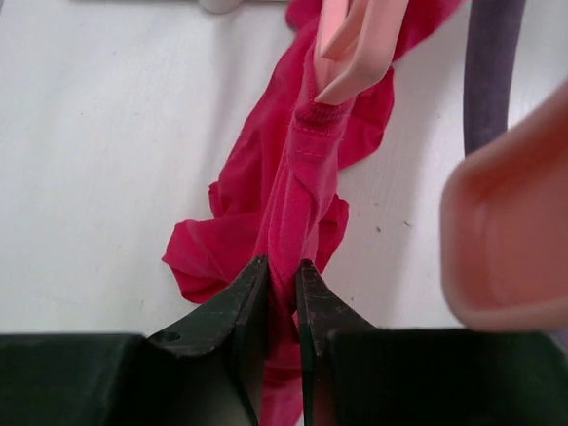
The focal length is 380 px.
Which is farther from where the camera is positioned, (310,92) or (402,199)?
(402,199)

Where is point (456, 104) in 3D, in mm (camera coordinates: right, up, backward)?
(166, 104, -362)

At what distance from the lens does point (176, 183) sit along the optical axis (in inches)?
15.92

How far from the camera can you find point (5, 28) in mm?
465

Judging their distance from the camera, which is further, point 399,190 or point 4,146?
point 4,146

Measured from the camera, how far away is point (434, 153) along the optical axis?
1.183 feet

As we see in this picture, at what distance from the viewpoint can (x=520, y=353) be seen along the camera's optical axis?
1.24 inches

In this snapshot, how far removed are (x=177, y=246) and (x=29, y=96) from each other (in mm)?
269

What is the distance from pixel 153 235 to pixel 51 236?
122 mm

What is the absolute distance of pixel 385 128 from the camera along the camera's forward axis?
1.170 feet

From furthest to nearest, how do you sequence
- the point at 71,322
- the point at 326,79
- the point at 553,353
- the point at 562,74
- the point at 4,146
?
the point at 4,146 → the point at 71,322 → the point at 562,74 → the point at 326,79 → the point at 553,353

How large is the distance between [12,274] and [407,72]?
47.6 centimetres

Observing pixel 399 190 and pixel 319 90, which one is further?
pixel 399 190

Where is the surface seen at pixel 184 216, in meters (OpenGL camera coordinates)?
(-0.103, -0.004, -0.399)

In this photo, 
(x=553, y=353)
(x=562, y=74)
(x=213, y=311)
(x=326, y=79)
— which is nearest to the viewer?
(x=553, y=353)

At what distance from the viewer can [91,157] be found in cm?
42.6

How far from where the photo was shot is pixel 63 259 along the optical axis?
0.419 m

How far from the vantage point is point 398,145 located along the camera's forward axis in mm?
368

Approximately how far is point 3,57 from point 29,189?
0.543ft

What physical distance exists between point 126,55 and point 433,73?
12.96 inches

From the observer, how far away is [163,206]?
40.4 centimetres

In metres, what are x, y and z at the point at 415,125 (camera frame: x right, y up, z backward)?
(0.128, 0.085, -0.367)

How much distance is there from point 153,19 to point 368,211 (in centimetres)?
31.6
